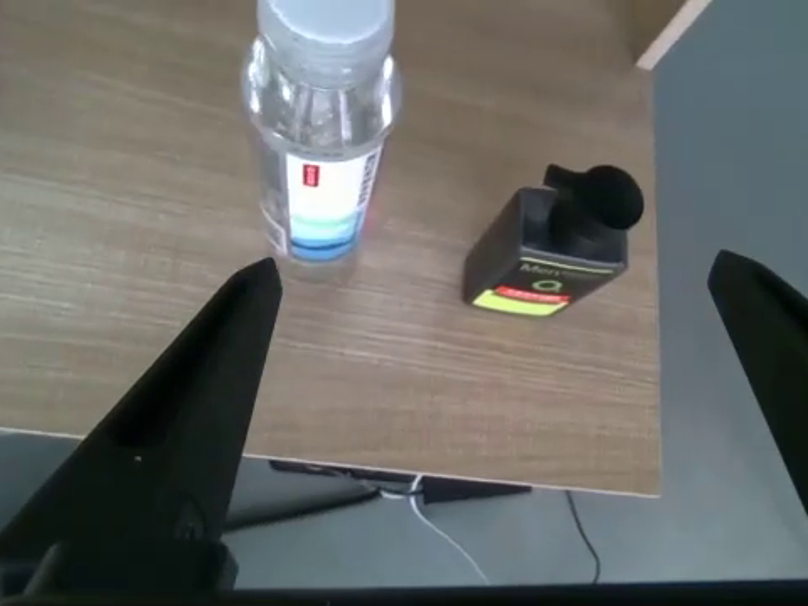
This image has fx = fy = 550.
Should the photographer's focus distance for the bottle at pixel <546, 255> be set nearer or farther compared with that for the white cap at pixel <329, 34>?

farther

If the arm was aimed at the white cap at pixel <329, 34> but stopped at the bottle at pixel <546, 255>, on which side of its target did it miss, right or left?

right

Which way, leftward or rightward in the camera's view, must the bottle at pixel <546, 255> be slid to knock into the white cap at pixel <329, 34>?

leftward

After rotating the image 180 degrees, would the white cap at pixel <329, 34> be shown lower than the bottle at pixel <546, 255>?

yes

